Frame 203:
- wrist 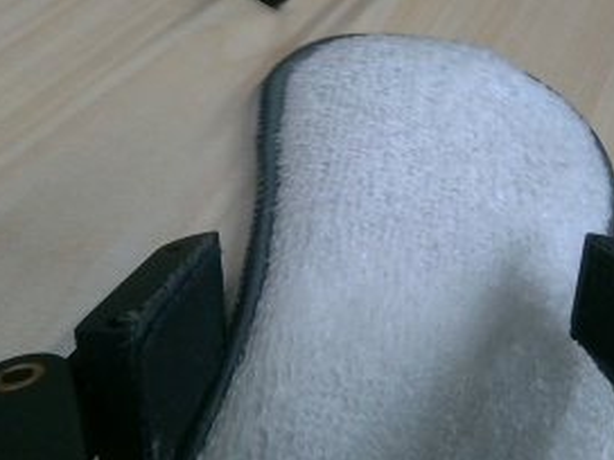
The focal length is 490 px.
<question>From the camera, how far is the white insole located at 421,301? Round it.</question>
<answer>Its depth is about 10 cm.</answer>
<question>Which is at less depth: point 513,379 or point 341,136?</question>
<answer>Point 513,379 is in front.</answer>
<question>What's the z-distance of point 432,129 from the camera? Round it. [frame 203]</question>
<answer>Approximately 12 cm.</answer>
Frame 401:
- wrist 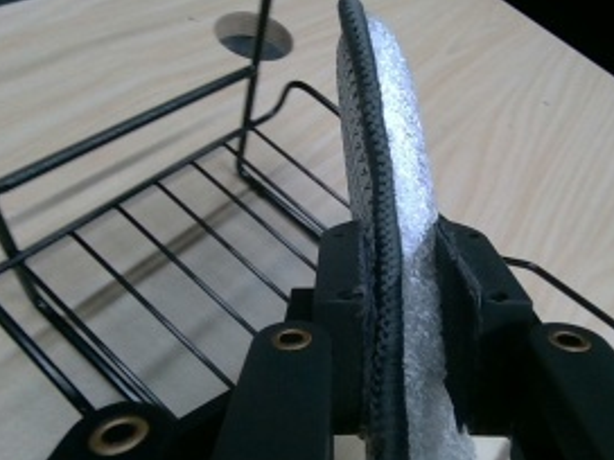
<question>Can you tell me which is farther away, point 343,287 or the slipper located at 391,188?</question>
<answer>The more distant is the slipper located at 391,188.</answer>
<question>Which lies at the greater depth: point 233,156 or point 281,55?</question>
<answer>It's point 281,55.</answer>
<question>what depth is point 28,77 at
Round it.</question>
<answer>25 cm.</answer>
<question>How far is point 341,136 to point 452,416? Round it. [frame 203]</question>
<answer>About 7 cm, straight-line.</answer>
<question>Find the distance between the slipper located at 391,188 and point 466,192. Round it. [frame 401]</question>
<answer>They're about 19 cm apart.</answer>
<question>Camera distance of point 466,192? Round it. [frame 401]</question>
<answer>Maybe 28 cm.</answer>
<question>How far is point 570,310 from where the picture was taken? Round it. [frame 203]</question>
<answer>Approximately 10 cm.</answer>
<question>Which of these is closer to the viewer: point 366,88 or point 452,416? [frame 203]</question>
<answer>Point 452,416, by the look of it.</answer>
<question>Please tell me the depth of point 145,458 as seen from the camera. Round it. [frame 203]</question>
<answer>Estimated at 7 cm.</answer>
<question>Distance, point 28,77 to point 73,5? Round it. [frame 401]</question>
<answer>I get 6 cm.</answer>
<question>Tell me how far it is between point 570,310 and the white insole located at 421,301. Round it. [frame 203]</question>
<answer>Somewhere around 3 cm.</answer>
